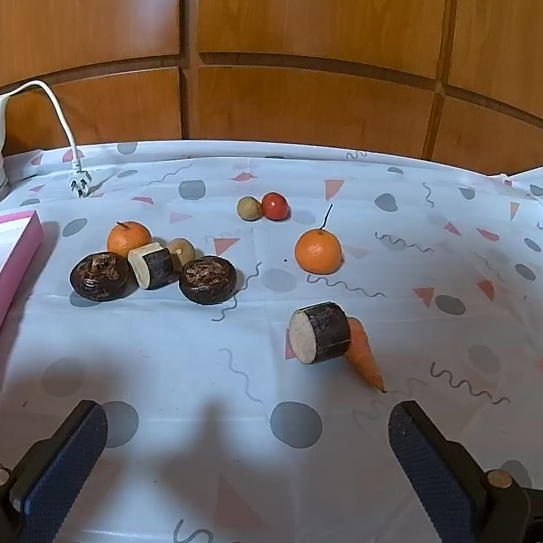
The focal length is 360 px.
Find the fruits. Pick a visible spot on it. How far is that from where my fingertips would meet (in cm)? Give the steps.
Where the fingertips would meet: at (250, 395), depth ≈ 12.9 cm
Fruits: at (128, 237), depth ≈ 28.1 cm
Forward = object depth - fingertip depth = 28.1 - 12.9 = 15.2 cm
Right of the fingertips ≈ -9.9 cm
Down from the fingertips ≈ -8.7 cm
Distance = √(forward² + right² + down²) = √(15.2² + (-9.9)² + (-8.7)²) = 20.1 cm
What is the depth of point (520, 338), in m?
0.250
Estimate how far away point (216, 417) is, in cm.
19.4
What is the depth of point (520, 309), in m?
0.281
